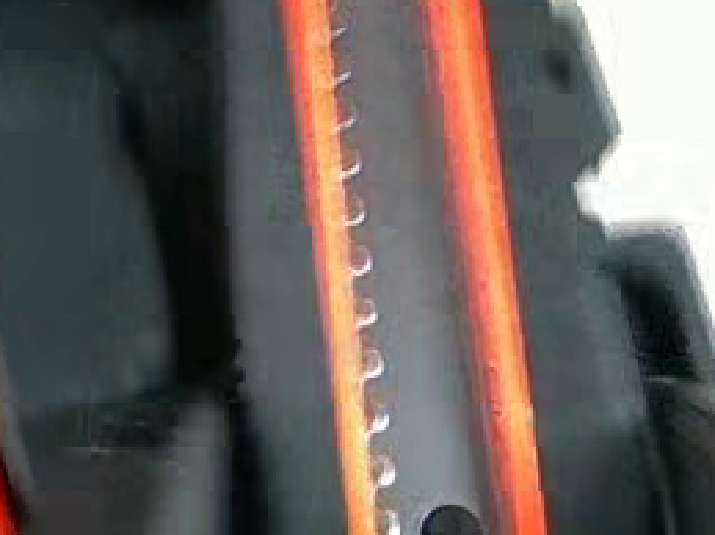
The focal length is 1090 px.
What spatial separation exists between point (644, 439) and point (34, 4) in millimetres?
81

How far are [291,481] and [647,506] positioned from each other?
0.097ft

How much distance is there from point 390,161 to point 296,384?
24 mm

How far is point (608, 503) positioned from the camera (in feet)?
0.29

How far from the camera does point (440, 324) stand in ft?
0.32

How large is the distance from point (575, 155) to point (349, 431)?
3.3cm

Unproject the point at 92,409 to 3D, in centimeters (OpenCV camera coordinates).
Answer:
(-2.4, 1.3, 9.8)

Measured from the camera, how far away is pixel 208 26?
123 millimetres

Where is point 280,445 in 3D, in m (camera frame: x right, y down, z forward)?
(-0.006, 0.015, 0.091)

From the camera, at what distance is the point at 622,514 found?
8.8 centimetres

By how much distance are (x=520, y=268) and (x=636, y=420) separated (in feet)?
0.05

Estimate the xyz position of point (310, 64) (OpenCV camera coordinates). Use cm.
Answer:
(-0.4, -1.9, 10.6)

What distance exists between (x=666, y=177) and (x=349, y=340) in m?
0.06

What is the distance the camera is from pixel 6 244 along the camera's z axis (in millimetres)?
105

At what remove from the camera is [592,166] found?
10.2cm

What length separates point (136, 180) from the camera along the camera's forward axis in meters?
0.11

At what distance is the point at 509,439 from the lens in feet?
0.29

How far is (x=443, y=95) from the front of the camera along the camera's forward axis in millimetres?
104
